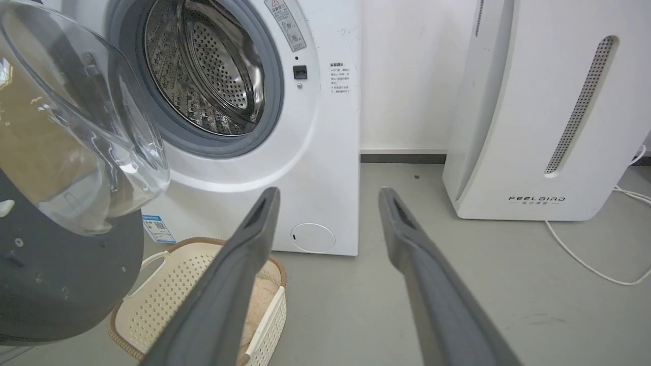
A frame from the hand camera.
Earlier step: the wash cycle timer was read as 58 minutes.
1. Which would the camera see as farther away: the laundry basket at (163, 289) or point (209, 46)? Answer in a sentence.
Point (209, 46) is further away.
2. what is distance of point (164, 53) to the camera
[m] Answer in a sentence.
It's about 0.567 m away.
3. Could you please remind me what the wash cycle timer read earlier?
58 minutes
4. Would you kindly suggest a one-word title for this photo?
Laundry
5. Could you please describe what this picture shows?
A gripper's two dark fingers point toward a white front-loading washing machine with its door open, with a basket on the floor and a white appliance to the right.
6. please estimate depth for point (397, 330)
[m] Tell me briefly.
About 0.523 m from the camera.
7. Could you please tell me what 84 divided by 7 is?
84 divided by 7 is 12.
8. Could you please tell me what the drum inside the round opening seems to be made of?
The drum seems to be made of shiny perforated metal.
9. Okay, point (155, 319) versus point (287, 92): which one's closer to the camera? Answer in a sentence.
The nearer one is point (287, 92).
